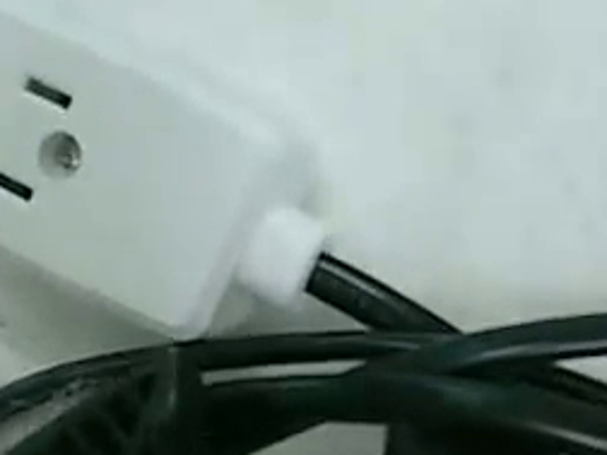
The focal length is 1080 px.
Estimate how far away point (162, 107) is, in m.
0.121
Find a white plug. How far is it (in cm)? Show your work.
Location: (136, 186)
Edge pixels: (62, 283), (168, 72)
Size in pixels = √((168 − 62)² + (283 − 72)²) = 236 px
Actual size ≈ 2.7 cm
Depth = focal length × actual size ÷ size in pixels = 1080 × 2.7 ÷ 236 = 12.4 cm
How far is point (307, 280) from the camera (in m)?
0.125
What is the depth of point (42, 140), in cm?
12.6
